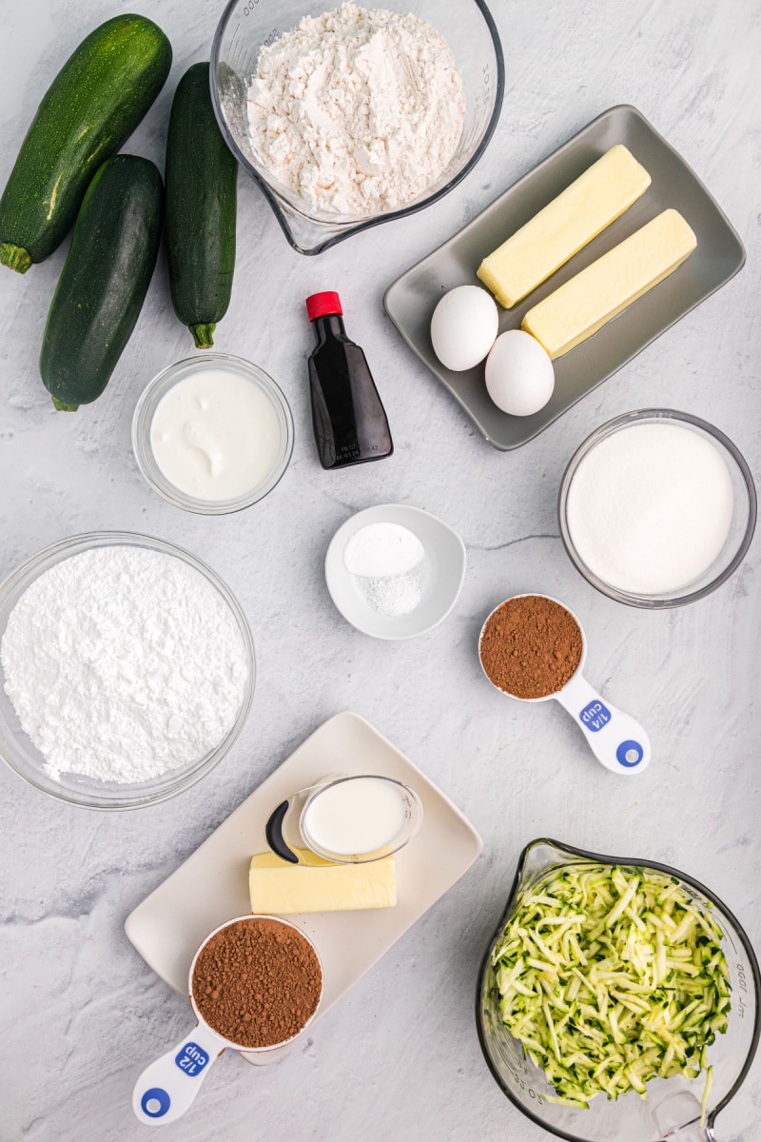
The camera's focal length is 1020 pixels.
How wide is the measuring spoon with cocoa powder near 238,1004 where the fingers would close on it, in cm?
7.3 cm
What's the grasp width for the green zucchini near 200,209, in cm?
3.9 cm
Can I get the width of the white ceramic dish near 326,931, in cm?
13.9 cm
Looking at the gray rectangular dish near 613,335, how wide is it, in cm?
13.5 cm
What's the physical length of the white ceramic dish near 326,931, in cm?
22.2 cm
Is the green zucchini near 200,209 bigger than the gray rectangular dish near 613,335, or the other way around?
the gray rectangular dish
